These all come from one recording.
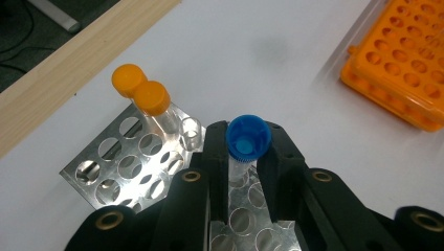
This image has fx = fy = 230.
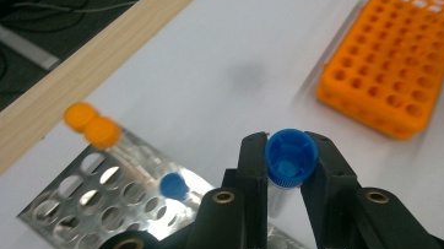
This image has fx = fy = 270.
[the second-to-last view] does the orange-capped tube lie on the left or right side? Left.
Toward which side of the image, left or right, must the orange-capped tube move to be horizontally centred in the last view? Right.
